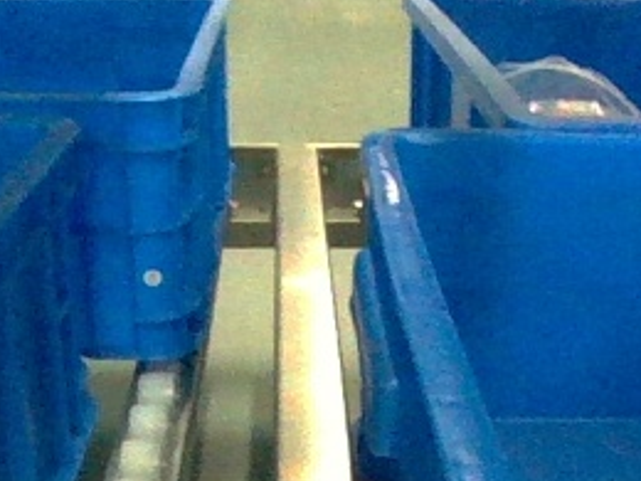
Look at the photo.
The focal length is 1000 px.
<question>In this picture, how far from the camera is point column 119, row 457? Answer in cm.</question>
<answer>53.0 centimeters.</answer>
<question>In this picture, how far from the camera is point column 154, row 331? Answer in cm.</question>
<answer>59.0 centimeters.</answer>
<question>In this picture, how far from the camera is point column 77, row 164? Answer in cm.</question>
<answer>54.3 centimeters.</answer>
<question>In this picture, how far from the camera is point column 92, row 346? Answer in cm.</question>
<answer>58.8 centimeters.</answer>
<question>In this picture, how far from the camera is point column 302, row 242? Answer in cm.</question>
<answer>76.0 centimeters.</answer>
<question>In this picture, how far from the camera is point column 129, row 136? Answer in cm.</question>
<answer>54.7 centimeters.</answer>
